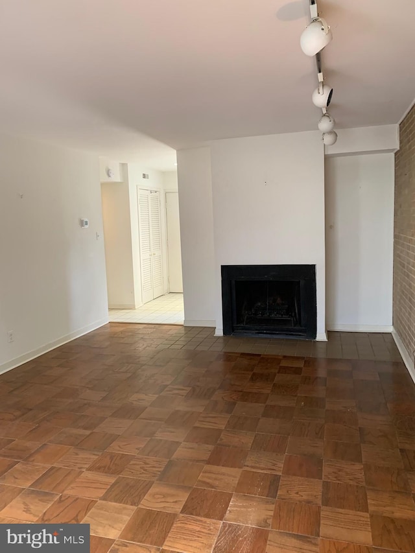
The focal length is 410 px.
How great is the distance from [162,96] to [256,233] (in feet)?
7.18

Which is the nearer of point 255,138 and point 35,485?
point 35,485

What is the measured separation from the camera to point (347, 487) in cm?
218

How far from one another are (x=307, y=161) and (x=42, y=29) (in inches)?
129

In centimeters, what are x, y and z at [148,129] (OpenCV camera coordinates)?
(-61, -152, 425)

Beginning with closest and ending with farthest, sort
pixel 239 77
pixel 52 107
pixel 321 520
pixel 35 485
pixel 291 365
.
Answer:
pixel 321 520 → pixel 35 485 → pixel 239 77 → pixel 52 107 → pixel 291 365

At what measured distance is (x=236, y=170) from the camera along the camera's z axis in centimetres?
493

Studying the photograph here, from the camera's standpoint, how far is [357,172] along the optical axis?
500cm

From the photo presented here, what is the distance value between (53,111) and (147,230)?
4.26 m

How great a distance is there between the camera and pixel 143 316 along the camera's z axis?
258 inches

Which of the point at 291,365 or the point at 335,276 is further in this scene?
the point at 335,276

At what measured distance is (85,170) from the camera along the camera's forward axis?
5.60m

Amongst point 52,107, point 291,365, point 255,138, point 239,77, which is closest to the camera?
point 239,77

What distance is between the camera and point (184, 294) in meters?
5.79

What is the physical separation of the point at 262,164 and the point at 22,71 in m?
2.87

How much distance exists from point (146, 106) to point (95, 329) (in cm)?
336

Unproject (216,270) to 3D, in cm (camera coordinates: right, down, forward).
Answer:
(11, -7, 517)

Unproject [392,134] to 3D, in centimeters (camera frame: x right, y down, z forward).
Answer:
(202, -155, 451)

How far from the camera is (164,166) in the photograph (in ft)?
24.6

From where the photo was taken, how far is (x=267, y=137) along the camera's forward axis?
4770 millimetres

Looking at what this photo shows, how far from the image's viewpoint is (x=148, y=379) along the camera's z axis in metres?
3.83

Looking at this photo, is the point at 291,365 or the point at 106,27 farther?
the point at 291,365

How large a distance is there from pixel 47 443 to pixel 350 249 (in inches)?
156
